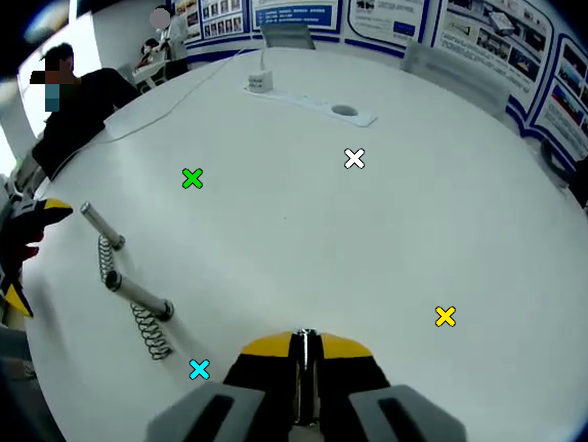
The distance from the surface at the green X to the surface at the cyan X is 18 cm.
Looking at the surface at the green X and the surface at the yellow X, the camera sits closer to the surface at the yellow X.
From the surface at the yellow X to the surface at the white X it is 17 cm.
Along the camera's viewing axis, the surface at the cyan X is 10 cm out.
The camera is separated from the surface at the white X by 22 cm.
